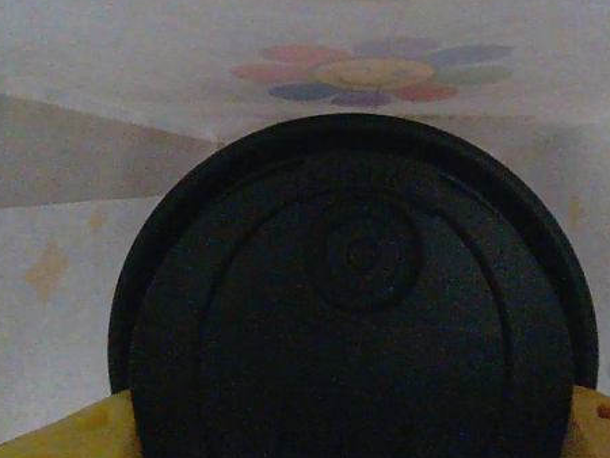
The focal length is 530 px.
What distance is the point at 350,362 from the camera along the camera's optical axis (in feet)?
0.267

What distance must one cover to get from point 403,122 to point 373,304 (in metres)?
0.031

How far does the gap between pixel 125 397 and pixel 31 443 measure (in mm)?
16

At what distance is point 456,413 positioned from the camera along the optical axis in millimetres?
80

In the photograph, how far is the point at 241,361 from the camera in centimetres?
8.2

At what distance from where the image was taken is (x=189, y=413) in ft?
0.268

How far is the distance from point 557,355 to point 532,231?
2.1 cm

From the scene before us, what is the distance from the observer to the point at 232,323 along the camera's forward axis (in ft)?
0.271

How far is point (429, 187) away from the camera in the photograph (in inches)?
3.21

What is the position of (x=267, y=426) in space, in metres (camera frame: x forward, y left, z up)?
(0.081, 0.006, -0.030)

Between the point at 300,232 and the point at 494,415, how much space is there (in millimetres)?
41

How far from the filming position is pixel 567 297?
0.088 metres

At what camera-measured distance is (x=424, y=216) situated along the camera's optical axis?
8.1 centimetres

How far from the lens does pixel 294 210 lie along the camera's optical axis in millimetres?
83

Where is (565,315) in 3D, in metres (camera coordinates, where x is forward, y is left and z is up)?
(0.088, -0.045, -0.015)

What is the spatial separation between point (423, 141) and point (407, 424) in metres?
0.045

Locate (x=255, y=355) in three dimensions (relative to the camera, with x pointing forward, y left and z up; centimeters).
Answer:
(8.2, 0.7, -1.9)
